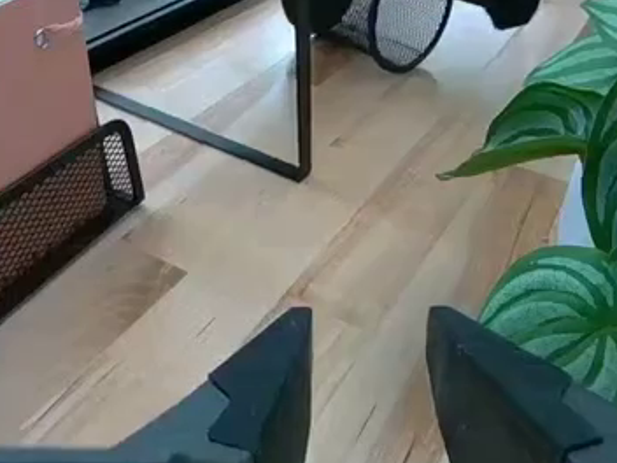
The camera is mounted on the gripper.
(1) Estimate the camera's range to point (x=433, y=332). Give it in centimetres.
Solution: 10.0 cm
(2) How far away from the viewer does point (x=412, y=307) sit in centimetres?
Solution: 26.0 cm
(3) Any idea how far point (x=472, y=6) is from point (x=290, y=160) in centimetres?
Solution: 29.8 cm
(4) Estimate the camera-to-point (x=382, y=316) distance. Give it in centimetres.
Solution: 25.7 cm
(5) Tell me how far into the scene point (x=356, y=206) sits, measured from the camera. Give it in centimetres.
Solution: 31.5 cm
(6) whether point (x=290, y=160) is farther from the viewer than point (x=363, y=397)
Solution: Yes
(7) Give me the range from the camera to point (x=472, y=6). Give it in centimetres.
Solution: 52.8 cm
